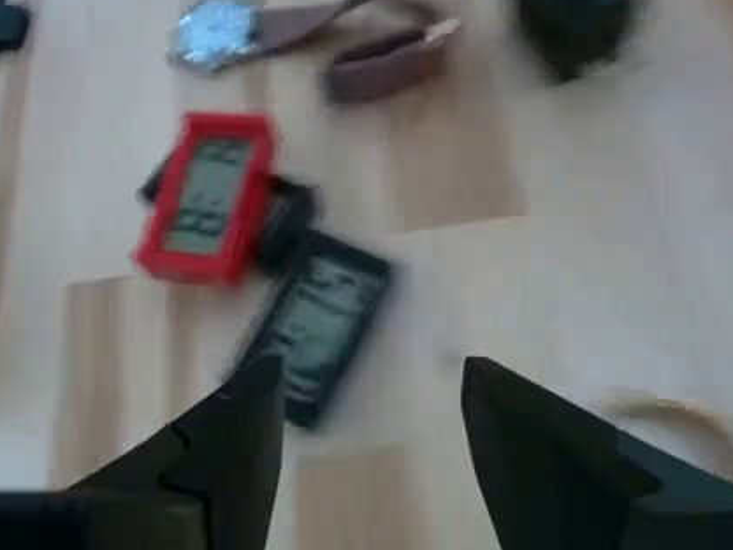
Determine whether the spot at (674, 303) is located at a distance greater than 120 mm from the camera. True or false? True.
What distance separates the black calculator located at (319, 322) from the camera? 184 mm.
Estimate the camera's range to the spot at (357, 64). 214 mm.
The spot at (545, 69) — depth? 225 mm.
